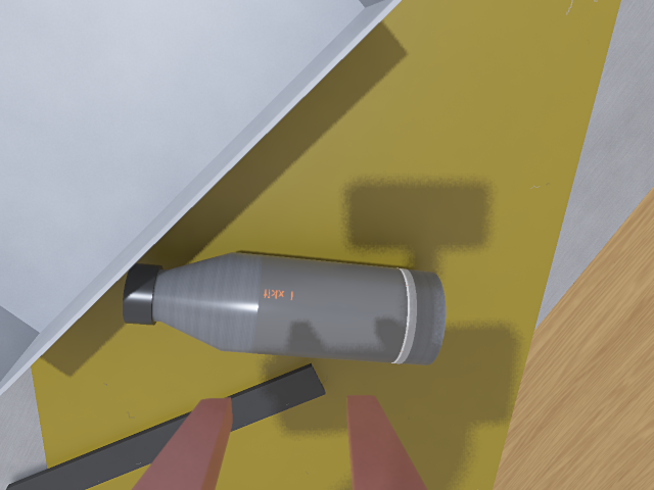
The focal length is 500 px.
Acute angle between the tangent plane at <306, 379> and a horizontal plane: 0°
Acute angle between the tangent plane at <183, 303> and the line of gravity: 62°
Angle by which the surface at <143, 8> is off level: 0°
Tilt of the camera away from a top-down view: 23°
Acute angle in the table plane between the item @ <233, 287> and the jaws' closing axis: 10°
